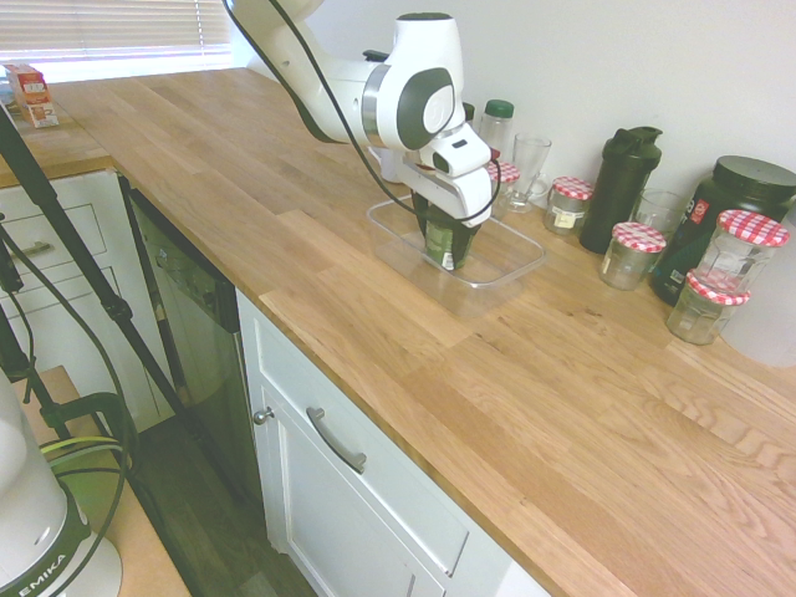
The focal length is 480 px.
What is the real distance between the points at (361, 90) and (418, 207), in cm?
27.8
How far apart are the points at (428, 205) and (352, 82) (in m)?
0.28
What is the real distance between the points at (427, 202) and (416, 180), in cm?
5.2
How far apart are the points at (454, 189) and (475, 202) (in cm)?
3.9
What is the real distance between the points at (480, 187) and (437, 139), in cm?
8.4
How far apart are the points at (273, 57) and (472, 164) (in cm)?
26.6
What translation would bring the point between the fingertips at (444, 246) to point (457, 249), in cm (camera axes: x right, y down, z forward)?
1.4, 1.0, -5.7
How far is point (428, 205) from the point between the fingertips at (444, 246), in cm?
7.2
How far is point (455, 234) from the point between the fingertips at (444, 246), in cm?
7.6
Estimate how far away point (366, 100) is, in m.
0.54
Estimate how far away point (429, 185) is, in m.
0.71
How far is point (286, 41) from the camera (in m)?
0.48
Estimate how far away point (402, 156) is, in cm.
74.9
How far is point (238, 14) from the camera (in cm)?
43.4
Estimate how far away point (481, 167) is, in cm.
64.3
